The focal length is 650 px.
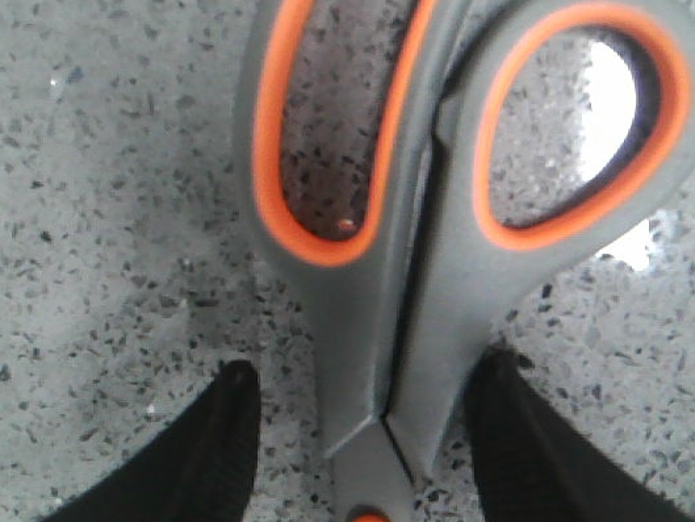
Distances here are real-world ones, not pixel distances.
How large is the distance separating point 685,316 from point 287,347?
7.6cm

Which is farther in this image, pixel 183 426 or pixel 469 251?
pixel 469 251

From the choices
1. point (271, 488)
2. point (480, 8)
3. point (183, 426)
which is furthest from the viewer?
point (271, 488)

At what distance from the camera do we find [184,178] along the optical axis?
0.424ft

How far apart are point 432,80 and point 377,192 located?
0.072ft

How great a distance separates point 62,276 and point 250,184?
48mm

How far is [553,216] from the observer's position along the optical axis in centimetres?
12.0

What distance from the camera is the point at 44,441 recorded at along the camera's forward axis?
145 millimetres

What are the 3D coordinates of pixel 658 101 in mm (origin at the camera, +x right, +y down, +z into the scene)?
(55, -28, 113)

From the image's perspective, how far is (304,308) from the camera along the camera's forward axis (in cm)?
12.3

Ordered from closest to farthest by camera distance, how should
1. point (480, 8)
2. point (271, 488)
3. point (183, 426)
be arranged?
1. point (183, 426)
2. point (480, 8)
3. point (271, 488)

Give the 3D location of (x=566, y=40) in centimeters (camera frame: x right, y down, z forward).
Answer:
(3.9, -3.9, 11.3)

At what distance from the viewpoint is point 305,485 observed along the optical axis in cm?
13.9

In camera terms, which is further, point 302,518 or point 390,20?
point 302,518

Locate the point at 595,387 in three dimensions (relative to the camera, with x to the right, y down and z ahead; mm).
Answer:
(48, 24, 125)

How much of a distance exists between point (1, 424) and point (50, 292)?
3.2 centimetres

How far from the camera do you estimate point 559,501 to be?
0.078 meters

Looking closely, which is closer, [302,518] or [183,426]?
[183,426]

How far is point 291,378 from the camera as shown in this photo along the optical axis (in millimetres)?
135

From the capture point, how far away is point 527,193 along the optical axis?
0.120 m

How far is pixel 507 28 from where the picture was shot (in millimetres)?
107

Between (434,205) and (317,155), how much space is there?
1.00 inches

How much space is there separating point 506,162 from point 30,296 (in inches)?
3.97
